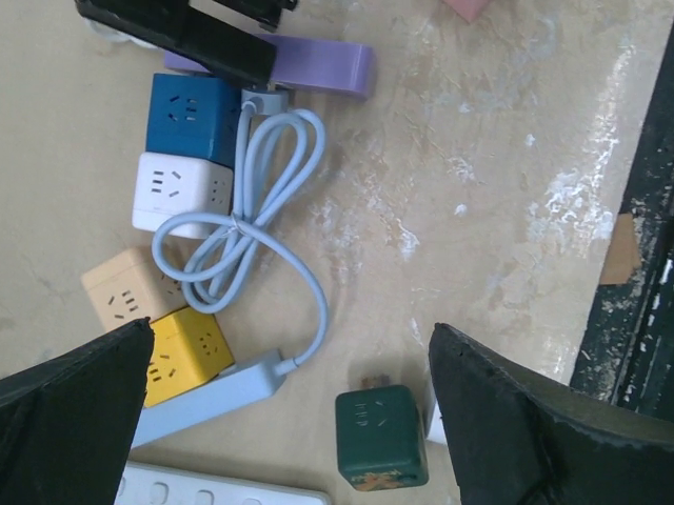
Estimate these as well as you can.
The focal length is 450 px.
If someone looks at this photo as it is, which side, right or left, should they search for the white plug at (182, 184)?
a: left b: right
a
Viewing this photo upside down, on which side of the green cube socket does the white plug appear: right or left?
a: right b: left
a
